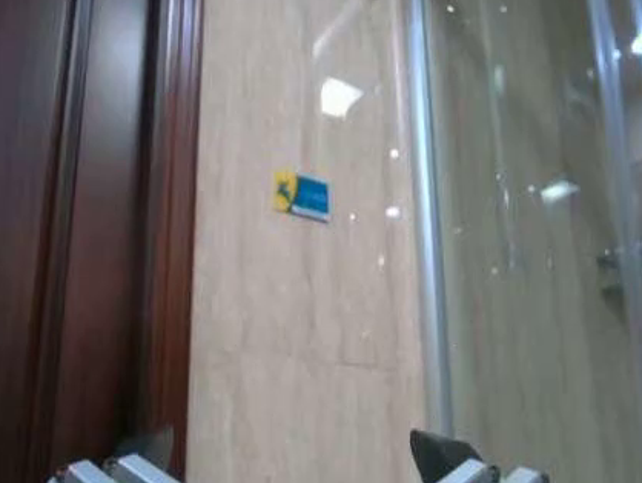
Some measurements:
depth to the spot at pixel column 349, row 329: 930 millimetres
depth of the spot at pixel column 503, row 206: 1003 millimetres
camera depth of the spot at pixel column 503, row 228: 994 millimetres
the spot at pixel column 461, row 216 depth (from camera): 1095 millimetres
